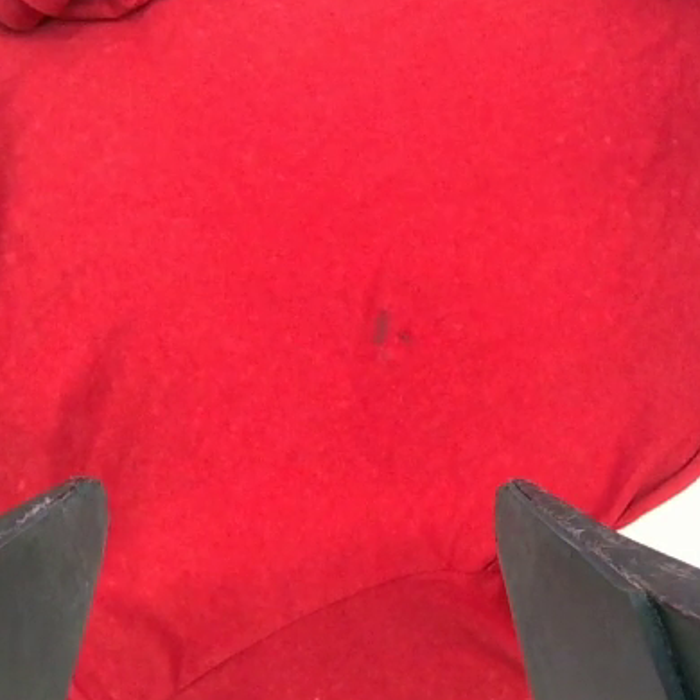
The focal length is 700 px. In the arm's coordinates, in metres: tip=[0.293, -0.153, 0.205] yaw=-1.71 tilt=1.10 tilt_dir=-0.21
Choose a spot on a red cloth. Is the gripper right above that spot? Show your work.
Red cloth: at (306, 262)
Going straight down, the gripper lands at: (265, 533)
Error right in the image ~ 0.019 m
Error up in the image ~ 0.133 m
Image right, in the arm's axes = (cos(yaw), sin(yaw)) = (cos(-1.71), sin(-1.71)) = (-0.139, -0.990)
Image up, in the arm's axes = (-sin(yaw), cos(yaw)) = (0.990, -0.139)
Move = error right * image right + error up * image up = 0.019 * (-0.139, -0.990) + 0.133 * (0.990, -0.139) = (0.129, -0.037) m
Target = tip + move = (0.293, -0.153) + (0.129, -0.037) = (0.422, -0.190) m
Distance to move = sqrt(0.129**2 + (-0.037)**2) = 0.134 m
Lined up (within 0.02 m)? 0.134 >= 0.02, so no
